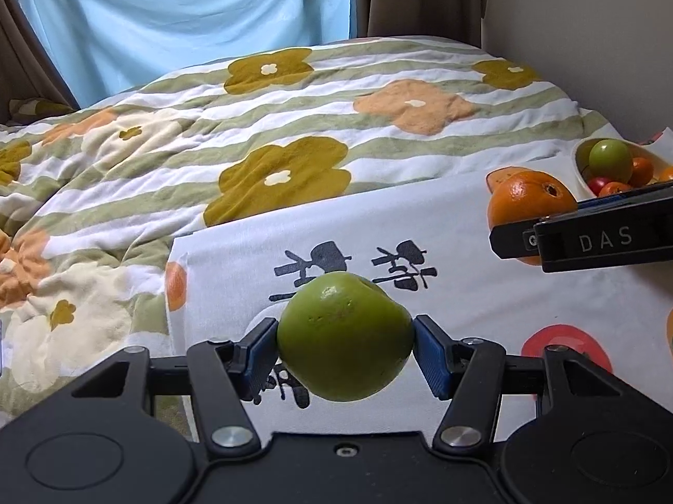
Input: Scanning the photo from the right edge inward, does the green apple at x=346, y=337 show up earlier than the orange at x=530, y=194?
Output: no
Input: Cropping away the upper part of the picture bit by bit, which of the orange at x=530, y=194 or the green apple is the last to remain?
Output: the green apple
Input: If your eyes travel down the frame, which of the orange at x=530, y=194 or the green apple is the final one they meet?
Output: the green apple
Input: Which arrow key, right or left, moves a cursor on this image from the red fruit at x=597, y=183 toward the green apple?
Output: left
